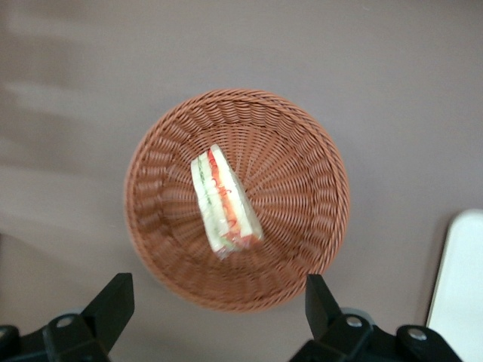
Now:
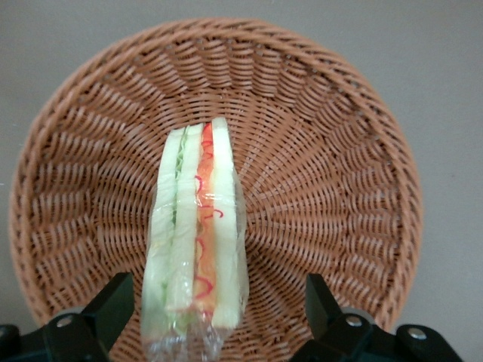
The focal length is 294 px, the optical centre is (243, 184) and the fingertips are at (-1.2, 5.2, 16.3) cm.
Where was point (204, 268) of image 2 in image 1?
[230, 215]
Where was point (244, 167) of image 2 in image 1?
[238, 163]
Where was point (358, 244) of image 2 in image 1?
[319, 209]
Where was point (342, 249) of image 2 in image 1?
[311, 214]
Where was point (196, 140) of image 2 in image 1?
[206, 161]
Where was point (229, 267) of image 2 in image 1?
[240, 211]
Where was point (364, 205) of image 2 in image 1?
[321, 184]
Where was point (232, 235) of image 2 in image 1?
[236, 197]
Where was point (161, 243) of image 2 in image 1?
[207, 213]
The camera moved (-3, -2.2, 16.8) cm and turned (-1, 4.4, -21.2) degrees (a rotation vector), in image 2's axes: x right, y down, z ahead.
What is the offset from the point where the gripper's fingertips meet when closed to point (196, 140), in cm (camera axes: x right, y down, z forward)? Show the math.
Match in image 1: (206, 161)
Lens distortion: small
With the camera's turn undone = (206, 161) rotated by (1, -4.4, 21.2) degrees = (195, 139)
Disparity in x = 195 − 196 = -1 px, too small to triangulate
Depth by eye ≈ 17.8 cm
Right of the camera = (x − centre x) × depth / focal length = (196 − 243) × 17.8 / 294 = -2.8 cm
Down from the camera = (y − centre y) × depth / focal length = (140 − 184) × 17.8 / 294 = -2.7 cm
Offset = (right, down, depth) − fingertips = (-2.8, -2.7, 17.8) − (-1.2, 5.2, 16.3) = (-1.6, -7.9, 1.5) cm
Would the fingertips close on that exact spot? no
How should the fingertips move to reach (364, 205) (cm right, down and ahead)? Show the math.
Match in image 1: (321, 184)
Lens distortion: small
With the camera's turn undone = (321, 184) rotated by (1, -4.4, 21.2) degrees = (293, 203)
Disparity in x = 293 − 364 = -71 px
Pixels from centre = 293 − 243 = 50 px
Depth = (focal length × move right − pixels from centre × move ahead) / disparity = (294 × (-3) − 50 × 16.8) / (-71) = (-882 − 840) / (-71) = -1722 / (-71) = 24.3 cm
Right of the camera = (x − centre x) × depth / focal length = (364 − 243) × 24.3 / 294 = 10.0 cm
Down from the camera = (y − centre y) × depth / focal length = (205 − 184) × 24.3 / 294 = 1.7 cm
Offset = (right, down, depth) − fingertips = (10.0, 1.7, 24.3) − (-1.2, 5.2, 16.3) = (11.2, -3.5, 8.0) cm
Would the fingertips close on that exact spot? no
